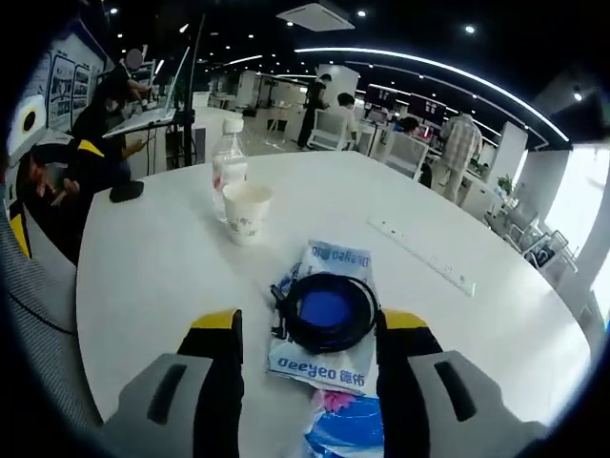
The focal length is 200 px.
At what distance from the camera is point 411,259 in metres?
0.355

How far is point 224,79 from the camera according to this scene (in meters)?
4.664

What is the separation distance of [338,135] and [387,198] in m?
2.205

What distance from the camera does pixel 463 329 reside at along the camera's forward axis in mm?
223

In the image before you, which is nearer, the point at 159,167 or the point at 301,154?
the point at 301,154

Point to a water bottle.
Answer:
(229,167)

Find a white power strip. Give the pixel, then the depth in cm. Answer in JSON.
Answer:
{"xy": [429, 258], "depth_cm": 36.9}

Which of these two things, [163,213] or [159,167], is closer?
[163,213]

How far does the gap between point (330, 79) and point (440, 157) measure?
2.367 metres

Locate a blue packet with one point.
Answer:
(348,429)

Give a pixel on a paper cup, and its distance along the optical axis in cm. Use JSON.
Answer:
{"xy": [246, 210], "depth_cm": 25.9}

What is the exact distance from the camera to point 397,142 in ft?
6.864

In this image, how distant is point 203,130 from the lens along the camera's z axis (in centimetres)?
152.5

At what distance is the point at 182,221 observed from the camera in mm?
312

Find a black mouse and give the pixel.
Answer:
[126,191]

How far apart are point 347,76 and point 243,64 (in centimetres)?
341.0

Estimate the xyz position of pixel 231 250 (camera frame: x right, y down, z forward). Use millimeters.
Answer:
(-117, 38, 287)

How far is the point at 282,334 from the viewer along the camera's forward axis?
0.607 ft

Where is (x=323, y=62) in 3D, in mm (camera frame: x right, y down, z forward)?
(483, -5195, 4872)

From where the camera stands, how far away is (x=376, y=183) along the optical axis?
670mm

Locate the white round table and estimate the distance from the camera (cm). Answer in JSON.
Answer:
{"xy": [152, 277], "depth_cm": 20.7}

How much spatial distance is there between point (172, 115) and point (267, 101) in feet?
19.622

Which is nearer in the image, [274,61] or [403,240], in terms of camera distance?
[403,240]
